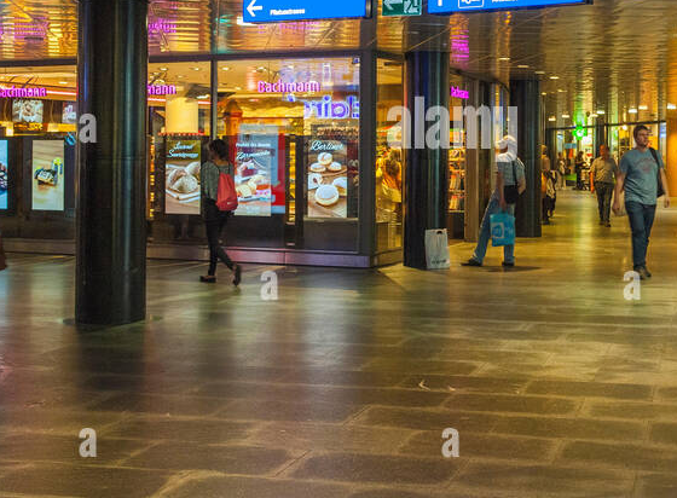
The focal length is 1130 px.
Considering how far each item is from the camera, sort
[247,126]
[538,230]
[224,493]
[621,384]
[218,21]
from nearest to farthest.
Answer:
[224,493] < [621,384] < [218,21] < [247,126] < [538,230]

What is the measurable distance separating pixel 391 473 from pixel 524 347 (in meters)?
3.92

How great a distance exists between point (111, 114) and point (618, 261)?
930cm

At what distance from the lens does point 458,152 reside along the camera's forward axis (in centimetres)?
2182

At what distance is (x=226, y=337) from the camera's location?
9970mm

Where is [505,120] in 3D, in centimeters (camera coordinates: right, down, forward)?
(365, -280, 2429)

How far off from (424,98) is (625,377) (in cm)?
980

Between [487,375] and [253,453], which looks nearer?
[253,453]

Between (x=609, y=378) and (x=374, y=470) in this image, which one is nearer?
(x=374, y=470)

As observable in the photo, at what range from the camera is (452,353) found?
895 centimetres

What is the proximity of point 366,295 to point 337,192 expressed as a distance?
4136mm

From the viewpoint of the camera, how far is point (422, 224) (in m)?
16.7

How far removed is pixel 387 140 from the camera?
17.4 m

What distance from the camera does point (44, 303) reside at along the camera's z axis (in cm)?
1266

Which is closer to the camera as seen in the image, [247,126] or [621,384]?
[621,384]

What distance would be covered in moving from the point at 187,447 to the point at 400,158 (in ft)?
37.6

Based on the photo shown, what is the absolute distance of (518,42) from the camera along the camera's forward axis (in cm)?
1742

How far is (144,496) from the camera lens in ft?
17.1

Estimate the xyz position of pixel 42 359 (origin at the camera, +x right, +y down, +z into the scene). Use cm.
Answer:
(-225, 84, 902)

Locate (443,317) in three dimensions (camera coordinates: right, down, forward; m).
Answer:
(1.04, 0.67, 11.16)

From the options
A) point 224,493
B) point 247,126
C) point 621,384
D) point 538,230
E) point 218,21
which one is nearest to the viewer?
point 224,493

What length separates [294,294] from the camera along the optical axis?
13443 millimetres

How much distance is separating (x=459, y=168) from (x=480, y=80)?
2294 millimetres
